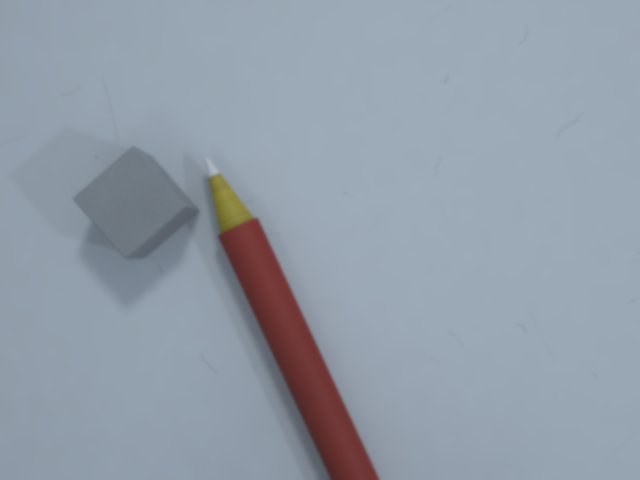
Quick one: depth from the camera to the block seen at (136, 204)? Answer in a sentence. It's roughly 19.9 centimeters from the lens.
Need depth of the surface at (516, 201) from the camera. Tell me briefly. Depth: 22.2 centimeters.
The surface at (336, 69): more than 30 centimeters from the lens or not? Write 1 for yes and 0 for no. 0
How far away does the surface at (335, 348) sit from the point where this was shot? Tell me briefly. Maybe 22.2 centimeters.
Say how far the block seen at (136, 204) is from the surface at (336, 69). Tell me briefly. Best guess: 7.7 centimeters.
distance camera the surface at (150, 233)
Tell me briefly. About 19.9 centimeters.
